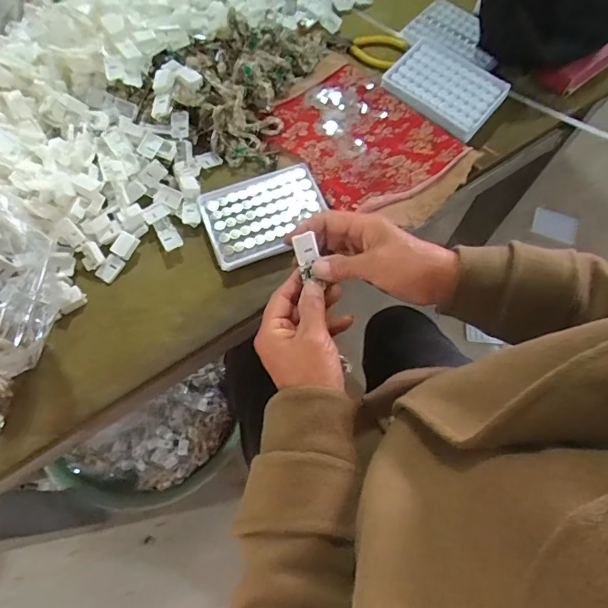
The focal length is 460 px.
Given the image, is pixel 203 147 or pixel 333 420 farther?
pixel 203 147

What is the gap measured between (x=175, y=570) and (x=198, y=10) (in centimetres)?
103.2

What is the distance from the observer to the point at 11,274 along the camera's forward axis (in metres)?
0.450

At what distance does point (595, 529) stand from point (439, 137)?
18.47 inches

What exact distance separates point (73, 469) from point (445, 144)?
86.9 centimetres

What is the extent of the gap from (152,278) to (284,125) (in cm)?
23.3

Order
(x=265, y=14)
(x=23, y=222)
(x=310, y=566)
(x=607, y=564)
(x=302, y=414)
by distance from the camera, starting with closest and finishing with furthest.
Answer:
(x=607, y=564)
(x=310, y=566)
(x=302, y=414)
(x=23, y=222)
(x=265, y=14)

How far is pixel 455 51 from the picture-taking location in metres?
0.584

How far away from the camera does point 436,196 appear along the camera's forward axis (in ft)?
1.688

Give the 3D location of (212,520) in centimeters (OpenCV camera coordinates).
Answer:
(-20.3, 48.0, 102.8)

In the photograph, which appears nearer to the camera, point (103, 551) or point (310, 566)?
point (310, 566)

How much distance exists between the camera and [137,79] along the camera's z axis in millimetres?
506

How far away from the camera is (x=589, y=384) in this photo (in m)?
0.218

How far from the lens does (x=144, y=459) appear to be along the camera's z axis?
0.897m

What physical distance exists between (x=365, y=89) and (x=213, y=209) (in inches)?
9.54

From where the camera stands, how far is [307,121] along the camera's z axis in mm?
541

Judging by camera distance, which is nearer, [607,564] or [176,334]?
[607,564]

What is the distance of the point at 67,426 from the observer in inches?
16.72

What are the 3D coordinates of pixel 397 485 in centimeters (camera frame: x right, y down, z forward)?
(6.0, 11.6, 29.7)

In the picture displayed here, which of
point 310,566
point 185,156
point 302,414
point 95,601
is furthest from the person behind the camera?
point 95,601

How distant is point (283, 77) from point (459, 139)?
22.1cm

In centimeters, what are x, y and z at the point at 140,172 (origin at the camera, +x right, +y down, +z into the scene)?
(-17.7, -14.2, 50.3)

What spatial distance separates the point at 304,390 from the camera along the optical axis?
35.5 centimetres
